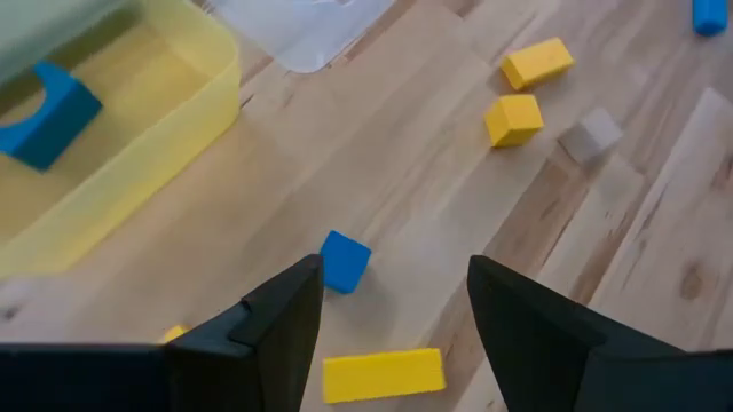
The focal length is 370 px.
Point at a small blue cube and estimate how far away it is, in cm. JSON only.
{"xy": [345, 253], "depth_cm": 23.2}
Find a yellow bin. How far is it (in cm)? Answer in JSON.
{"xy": [162, 74], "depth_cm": 27.7}
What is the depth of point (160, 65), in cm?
27.9
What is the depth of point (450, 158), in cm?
29.8
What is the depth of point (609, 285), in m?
0.29
